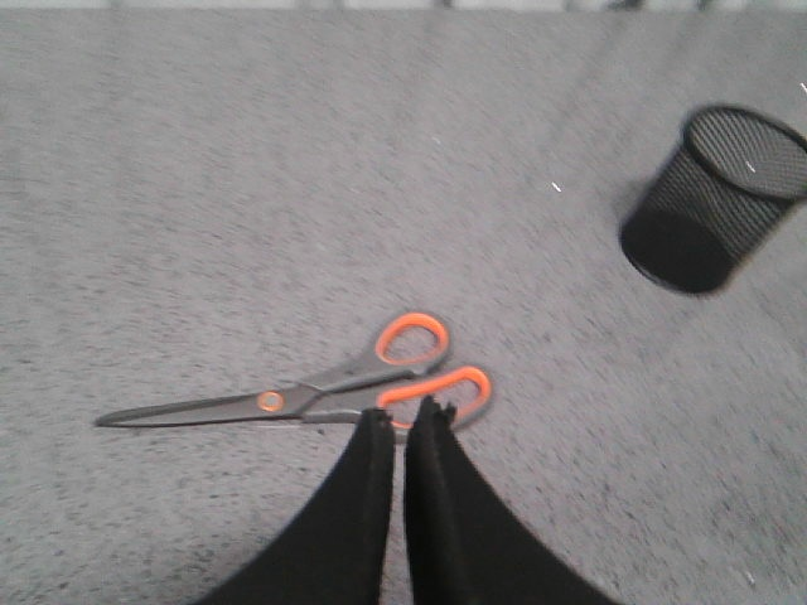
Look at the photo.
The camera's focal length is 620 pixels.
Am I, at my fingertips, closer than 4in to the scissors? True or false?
false
